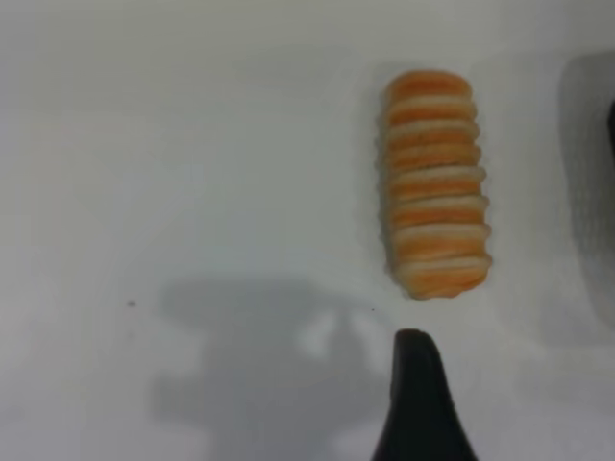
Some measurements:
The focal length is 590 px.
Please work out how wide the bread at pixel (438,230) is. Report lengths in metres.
I'd say 0.062 m.
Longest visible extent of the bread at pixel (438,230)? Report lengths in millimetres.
Roughly 148 mm.
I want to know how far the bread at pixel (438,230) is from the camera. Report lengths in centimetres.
Its depth is about 36.1 cm.
